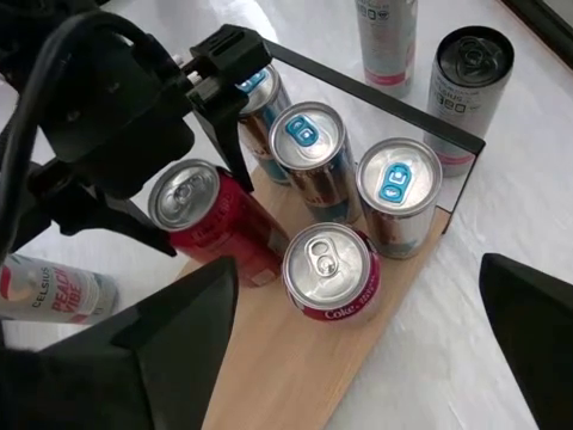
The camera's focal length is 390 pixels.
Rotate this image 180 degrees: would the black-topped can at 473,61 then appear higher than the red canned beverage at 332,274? No
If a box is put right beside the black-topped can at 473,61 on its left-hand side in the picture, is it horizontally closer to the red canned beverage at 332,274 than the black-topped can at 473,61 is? Yes
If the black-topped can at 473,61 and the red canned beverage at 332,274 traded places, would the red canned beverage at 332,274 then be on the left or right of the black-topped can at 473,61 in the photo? Right
